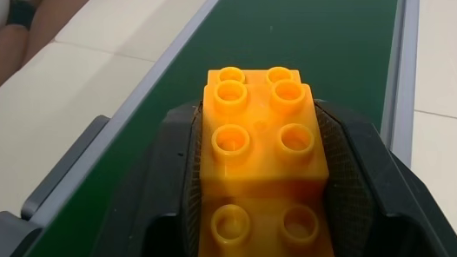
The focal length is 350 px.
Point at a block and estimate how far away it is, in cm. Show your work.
Pixel: (262, 148)
Edge pixels: (202, 131), (319, 133)
Size in pixels = √((319 − 202)² + (133 − 131)²) = 117 px
Physical size ≈ 2.9 cm
Distance from the camera = focal length × physical size ÷ size in pixels = 350 × 2.9 ÷ 117 = 8.7 cm
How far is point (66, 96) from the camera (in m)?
0.227
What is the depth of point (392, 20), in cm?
14.3
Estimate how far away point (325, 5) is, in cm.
15.2
